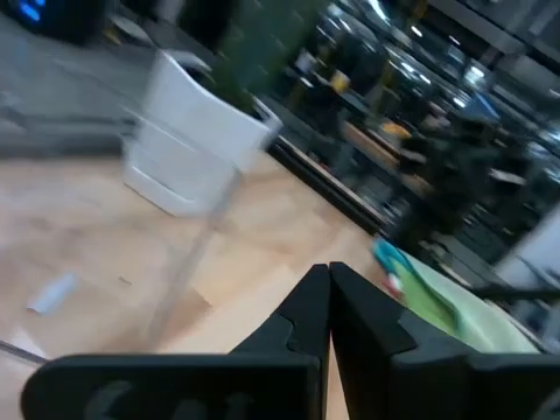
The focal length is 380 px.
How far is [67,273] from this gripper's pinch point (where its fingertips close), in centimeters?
24.4

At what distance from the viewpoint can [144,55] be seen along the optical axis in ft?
13.04

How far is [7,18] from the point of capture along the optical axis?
287.3cm

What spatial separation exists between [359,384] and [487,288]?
72.3cm

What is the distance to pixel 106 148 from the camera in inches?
17.71

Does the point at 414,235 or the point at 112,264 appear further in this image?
the point at 414,235

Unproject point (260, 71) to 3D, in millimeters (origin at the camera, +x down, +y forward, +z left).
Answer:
(-144, 396, 20)

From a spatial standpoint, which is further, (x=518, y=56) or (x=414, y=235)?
(x=518, y=56)

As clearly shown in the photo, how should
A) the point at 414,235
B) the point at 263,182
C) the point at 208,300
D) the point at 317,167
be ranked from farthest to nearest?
the point at 317,167 → the point at 414,235 → the point at 263,182 → the point at 208,300

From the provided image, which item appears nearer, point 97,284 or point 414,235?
point 97,284

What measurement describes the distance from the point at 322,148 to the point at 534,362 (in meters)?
2.86

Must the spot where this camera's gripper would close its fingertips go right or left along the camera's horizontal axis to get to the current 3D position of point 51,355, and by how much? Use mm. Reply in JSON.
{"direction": "left", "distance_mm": 151}

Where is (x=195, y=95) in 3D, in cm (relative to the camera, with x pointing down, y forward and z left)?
(-11.0, 36.5, 8.1)

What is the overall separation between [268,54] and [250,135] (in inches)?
3.38

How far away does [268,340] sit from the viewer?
62 millimetres

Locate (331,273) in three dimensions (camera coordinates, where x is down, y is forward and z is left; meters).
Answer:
(0.016, 0.097, -0.013)

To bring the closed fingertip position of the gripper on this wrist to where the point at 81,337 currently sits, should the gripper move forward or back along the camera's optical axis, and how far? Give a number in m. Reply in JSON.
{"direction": "forward", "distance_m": 0.139}

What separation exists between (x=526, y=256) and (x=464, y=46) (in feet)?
7.94

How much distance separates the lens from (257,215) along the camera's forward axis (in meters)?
0.54

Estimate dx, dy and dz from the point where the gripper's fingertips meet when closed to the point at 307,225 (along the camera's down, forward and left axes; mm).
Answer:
(5, 502, -31)

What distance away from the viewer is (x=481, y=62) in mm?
4085

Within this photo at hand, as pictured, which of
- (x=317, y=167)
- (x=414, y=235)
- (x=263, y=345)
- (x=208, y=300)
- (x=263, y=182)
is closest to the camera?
(x=263, y=345)

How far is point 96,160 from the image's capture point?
419mm

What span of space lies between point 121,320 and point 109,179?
18.4 centimetres

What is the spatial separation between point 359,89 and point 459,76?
1099mm

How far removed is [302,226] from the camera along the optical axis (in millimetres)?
594

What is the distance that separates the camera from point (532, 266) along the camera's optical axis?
13.177 ft
